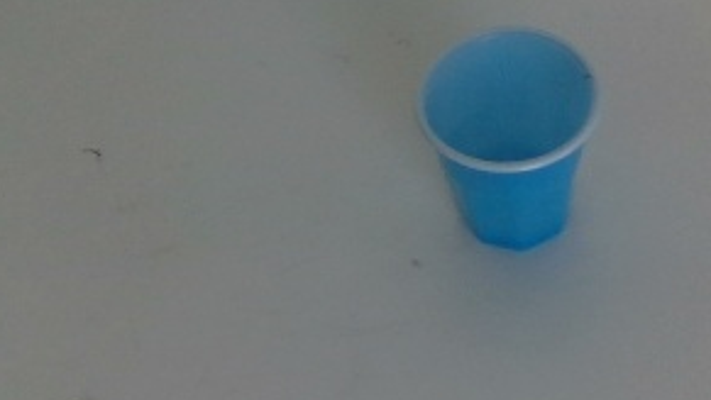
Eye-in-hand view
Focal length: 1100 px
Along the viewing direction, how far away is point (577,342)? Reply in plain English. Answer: Close to 44.0 centimeters.
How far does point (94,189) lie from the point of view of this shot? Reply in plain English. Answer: Around 52.4 centimeters.
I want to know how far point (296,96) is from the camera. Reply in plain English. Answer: About 53.9 centimeters from the camera.
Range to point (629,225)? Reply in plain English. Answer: 46.8 centimeters from the camera.
